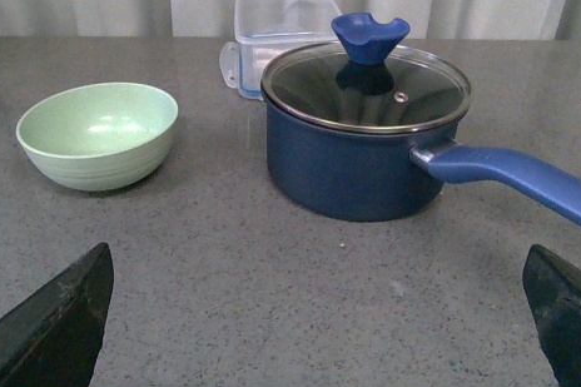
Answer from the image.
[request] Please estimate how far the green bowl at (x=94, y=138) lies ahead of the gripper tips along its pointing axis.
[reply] 34.7 cm.
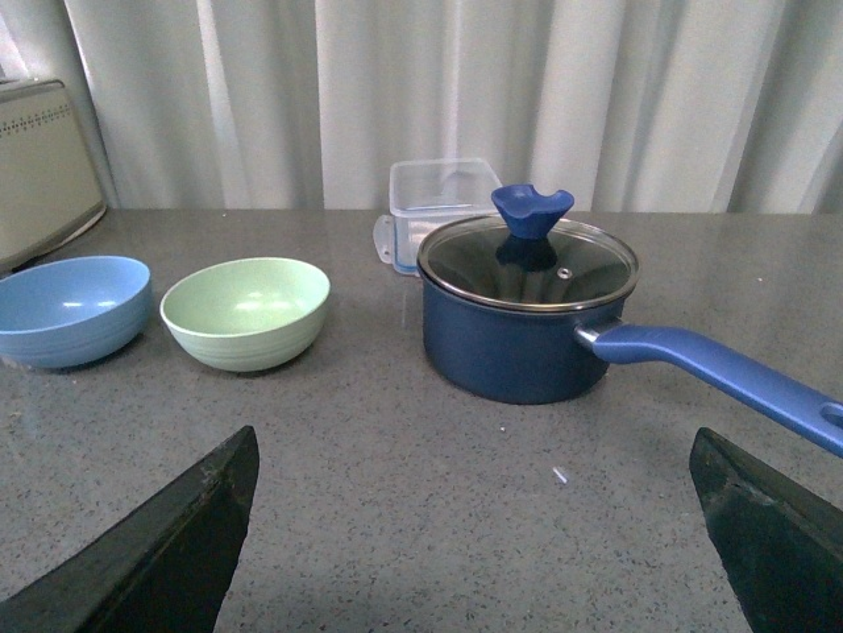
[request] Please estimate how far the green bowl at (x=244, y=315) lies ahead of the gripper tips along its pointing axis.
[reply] 34.8 cm.
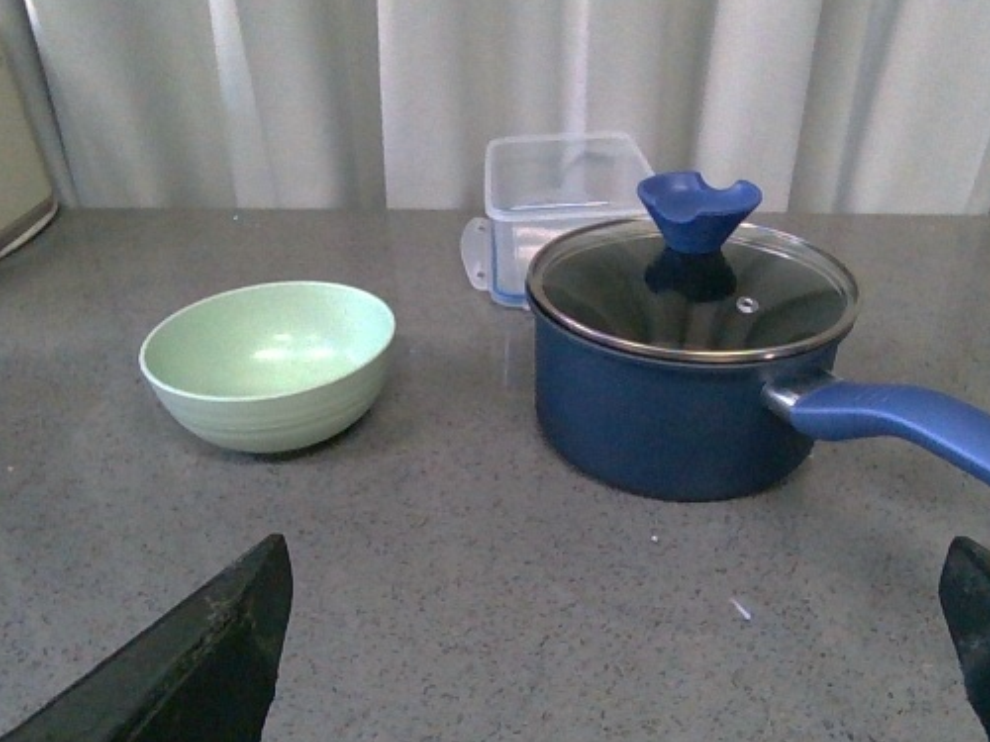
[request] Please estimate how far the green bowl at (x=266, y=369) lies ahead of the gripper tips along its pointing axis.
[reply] 34.8 cm.
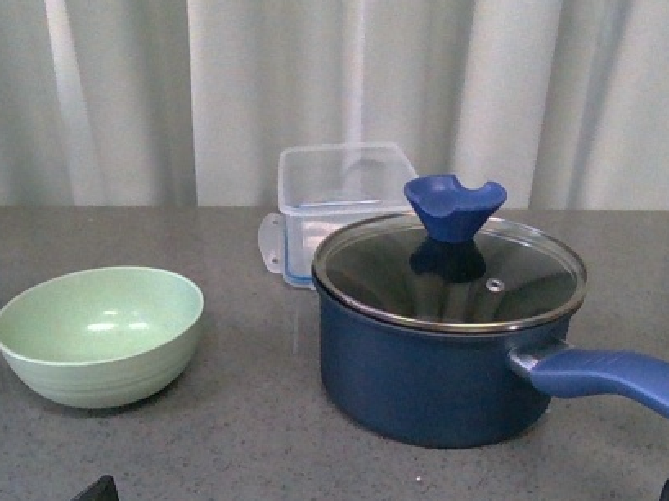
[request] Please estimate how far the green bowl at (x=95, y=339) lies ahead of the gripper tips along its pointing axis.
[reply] 34.6 cm.
